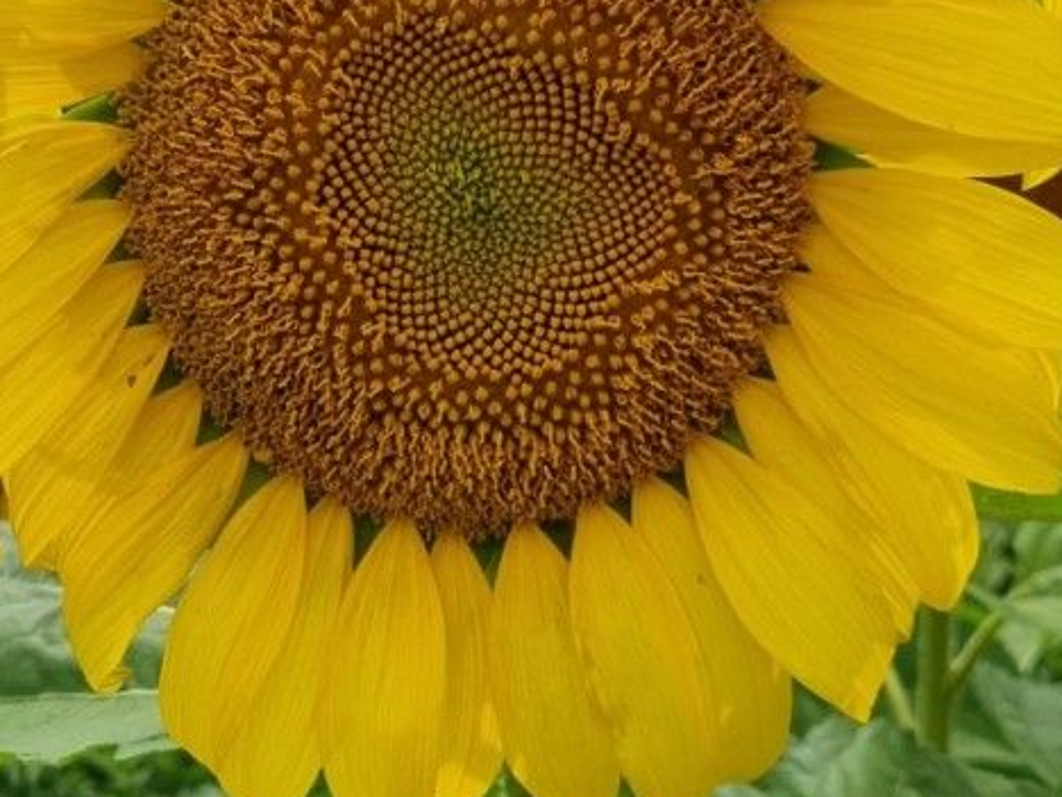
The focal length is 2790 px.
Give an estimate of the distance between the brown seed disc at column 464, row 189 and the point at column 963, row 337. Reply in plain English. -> From the brown seed disc at column 464, row 189 to the point at column 963, row 337 it is 0.078 metres.
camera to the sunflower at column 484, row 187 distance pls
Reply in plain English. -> The distance between the lens and the sunflower at column 484, row 187 is 0.426 metres.
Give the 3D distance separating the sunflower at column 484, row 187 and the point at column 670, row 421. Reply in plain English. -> As the crow flies, the sunflower at column 484, row 187 to the point at column 670, row 421 is 0.046 metres.
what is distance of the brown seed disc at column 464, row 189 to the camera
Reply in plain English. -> The distance between the camera and the brown seed disc at column 464, row 189 comes out to 0.427 metres.
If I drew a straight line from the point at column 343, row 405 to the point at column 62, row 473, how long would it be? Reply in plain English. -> The distance of the point at column 343, row 405 from the point at column 62, row 473 is about 0.047 metres.
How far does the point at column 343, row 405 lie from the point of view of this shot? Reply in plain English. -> The distance between the lens and the point at column 343, row 405 is 0.434 metres.
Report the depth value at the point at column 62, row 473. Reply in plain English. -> In camera coordinates, the point at column 62, row 473 has a depth of 0.445 metres.
